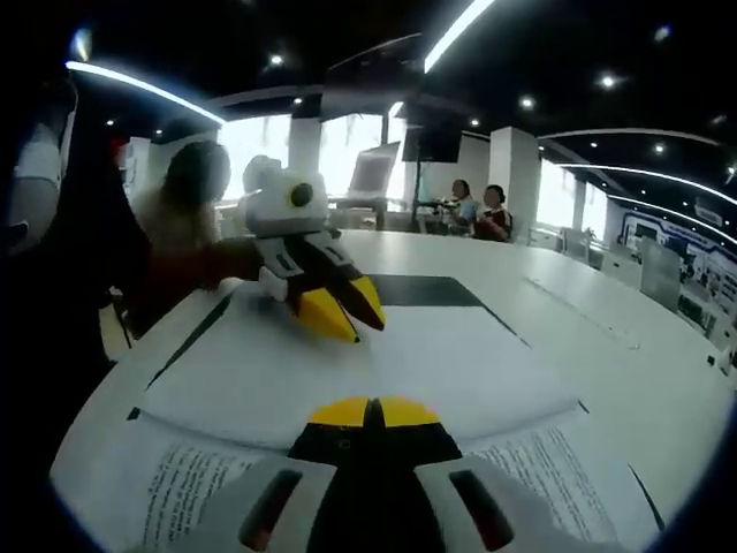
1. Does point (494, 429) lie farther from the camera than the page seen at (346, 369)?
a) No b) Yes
a
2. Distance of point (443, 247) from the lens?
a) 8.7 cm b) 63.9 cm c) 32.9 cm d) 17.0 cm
b
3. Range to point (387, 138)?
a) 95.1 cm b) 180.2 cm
a
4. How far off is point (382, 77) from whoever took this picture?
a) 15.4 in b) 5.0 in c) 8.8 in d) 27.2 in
d
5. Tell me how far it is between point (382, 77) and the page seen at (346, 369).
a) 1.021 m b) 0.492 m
a
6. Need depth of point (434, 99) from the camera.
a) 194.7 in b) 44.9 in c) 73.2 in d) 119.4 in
d
